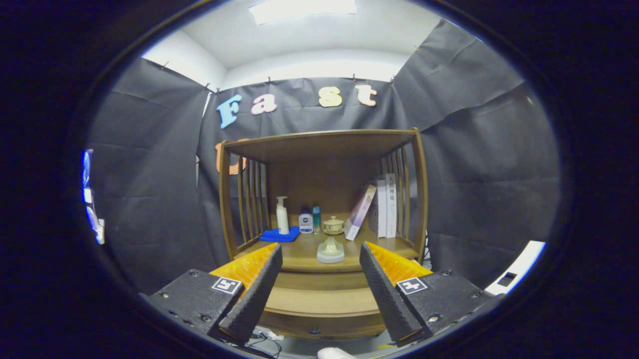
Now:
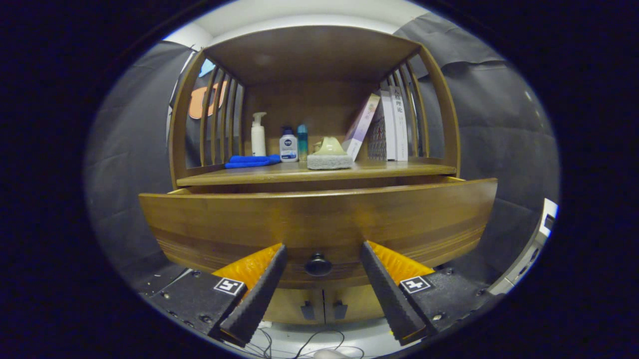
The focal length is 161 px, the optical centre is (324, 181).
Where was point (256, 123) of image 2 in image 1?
[280, 205]
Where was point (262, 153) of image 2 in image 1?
[286, 230]
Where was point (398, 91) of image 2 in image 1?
[393, 179]
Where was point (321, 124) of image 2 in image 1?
[331, 202]
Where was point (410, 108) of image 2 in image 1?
[400, 195]
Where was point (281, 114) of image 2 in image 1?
[298, 192]
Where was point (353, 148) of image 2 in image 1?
[353, 232]
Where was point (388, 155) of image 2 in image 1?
[379, 234]
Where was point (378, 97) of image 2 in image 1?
[375, 188]
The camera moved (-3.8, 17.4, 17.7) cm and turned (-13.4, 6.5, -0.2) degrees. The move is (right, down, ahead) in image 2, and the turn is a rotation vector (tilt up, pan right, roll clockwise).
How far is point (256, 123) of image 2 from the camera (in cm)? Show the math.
Same point in image 1: (280, 205)
Lens distortion: too large to triangulate
Depth by eye ≈ 45.7 cm
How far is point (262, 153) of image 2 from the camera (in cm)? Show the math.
Same point in image 1: (286, 230)
Lens distortion: too large to triangulate
Depth by eye ≈ 47.6 cm
